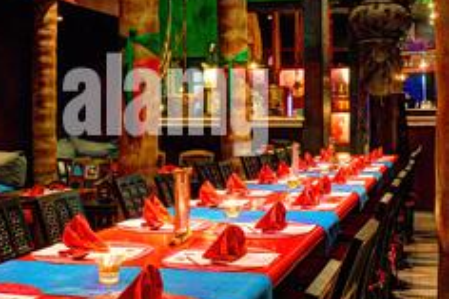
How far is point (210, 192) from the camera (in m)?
3.96
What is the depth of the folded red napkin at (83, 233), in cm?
248.6
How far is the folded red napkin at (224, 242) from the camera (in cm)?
238.7
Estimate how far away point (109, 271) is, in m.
2.05
